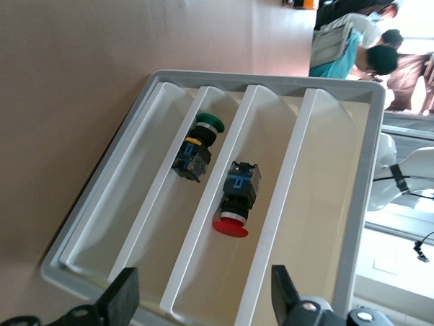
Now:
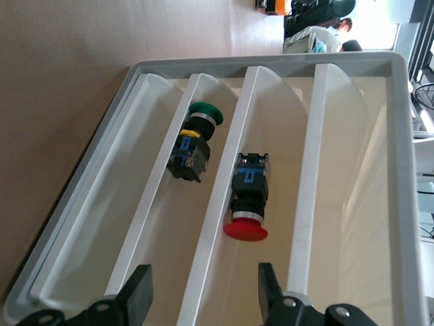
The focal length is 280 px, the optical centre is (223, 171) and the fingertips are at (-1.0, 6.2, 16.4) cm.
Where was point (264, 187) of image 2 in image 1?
[249, 193]
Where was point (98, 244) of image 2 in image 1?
[114, 226]
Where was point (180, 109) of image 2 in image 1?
[188, 117]
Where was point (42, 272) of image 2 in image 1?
[69, 244]
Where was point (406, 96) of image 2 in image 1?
[378, 124]
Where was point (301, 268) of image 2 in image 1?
[261, 265]
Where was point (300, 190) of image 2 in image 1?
[272, 202]
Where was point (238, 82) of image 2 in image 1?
[241, 96]
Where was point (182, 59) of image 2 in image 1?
[195, 72]
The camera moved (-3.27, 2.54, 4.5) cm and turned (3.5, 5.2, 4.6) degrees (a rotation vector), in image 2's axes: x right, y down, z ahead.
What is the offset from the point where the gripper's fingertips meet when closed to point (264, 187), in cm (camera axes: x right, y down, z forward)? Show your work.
Match in image 1: (249, 193)
Lens distortion: small
Corrected for the turn = (249, 193) rotated by (-3.5, -5.2, -4.6) degrees = (226, 209)
Shift in x = 226 − 264 = -38 px
Pixels from centre = 226 − 223 = 3 px
Depth = (focal length × move right − pixels from centre × move ahead) ÷ shift = (280 × (-3.27) − 3 × 4.5) ÷ (-38) = (-915.6 − 13.5) ÷ (-38) = -929.1 ÷ (-38) = 24.4 cm
Right of the camera = (x − centre x) × depth ÷ focal length = (264 − 223) × 24.4 ÷ 280 = 3.6 cm
Down from the camera = (y − centre y) × depth ÷ focal length = (187 − 171) × 24.4 ÷ 280 = 1.4 cm
Offset = (right, down, depth) − fingertips = (3.6, 1.4, 24.4) − (-1.0, 6.2, 16.4) = (4.6, -4.8, 8.0) cm
Would closing now pinch that exact spot? no
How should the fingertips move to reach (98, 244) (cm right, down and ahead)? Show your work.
Match in image 1: (114, 226)
Lens distortion: small, but the parallax is too slight for a reliable depth
Depth by eye ≈ 27.2 cm
Right of the camera ≈ -12.3 cm
Down from the camera ≈ 7.2 cm
Offset = (right, down, depth) − fingertips = (-12.3, 7.2, 27.2) − (-1.0, 6.2, 16.4) = (-11.3, 1.0, 10.8) cm
Would closing now pinch that exact spot? no
